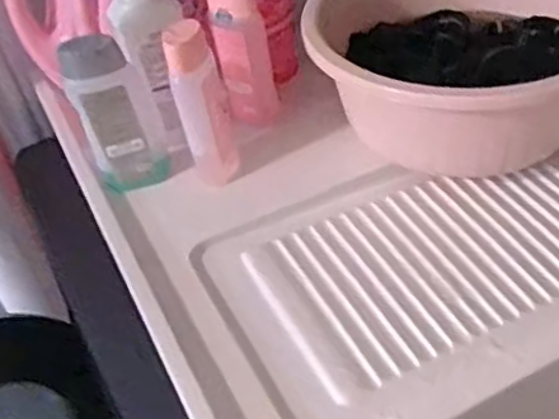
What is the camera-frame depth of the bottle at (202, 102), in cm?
70.2
